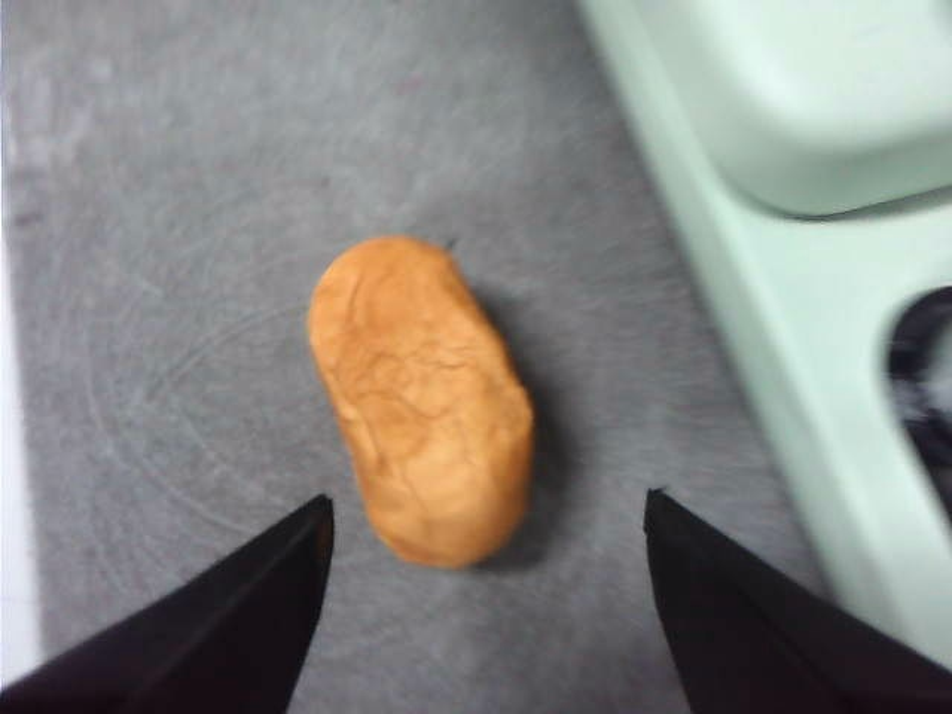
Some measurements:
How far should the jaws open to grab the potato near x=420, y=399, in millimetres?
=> Approximately 46 millimetres
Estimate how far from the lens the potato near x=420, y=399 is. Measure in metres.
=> Approximately 0.166 metres
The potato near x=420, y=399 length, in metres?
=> Approximately 0.090 metres
